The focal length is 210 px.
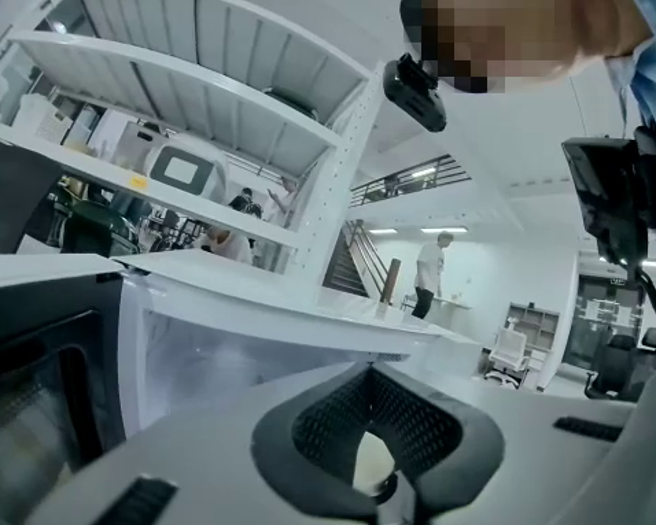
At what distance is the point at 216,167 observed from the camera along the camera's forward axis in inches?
29.13

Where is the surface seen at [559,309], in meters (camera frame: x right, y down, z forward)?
(3.433, 0.727, 1.919)

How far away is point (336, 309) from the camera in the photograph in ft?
0.771

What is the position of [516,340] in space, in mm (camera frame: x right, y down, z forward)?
(2580, 1123, 2056)

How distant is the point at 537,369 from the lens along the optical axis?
70.83 inches

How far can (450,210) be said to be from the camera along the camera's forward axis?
143.64 inches

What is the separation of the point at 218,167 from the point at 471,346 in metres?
0.945

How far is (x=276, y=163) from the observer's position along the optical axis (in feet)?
3.815

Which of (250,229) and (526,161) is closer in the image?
(250,229)

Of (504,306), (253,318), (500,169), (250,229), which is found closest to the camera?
(253,318)

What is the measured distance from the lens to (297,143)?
2.845 ft

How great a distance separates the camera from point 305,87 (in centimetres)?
96.7

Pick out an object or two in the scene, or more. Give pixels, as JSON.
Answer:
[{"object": "distant standing person", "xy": [424, 272]}]

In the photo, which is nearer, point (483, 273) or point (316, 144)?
point (316, 144)

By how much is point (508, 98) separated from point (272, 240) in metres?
2.270

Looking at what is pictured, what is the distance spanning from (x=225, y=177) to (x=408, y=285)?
4.343 meters

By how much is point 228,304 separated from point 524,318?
3916mm

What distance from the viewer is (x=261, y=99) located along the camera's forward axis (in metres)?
0.617
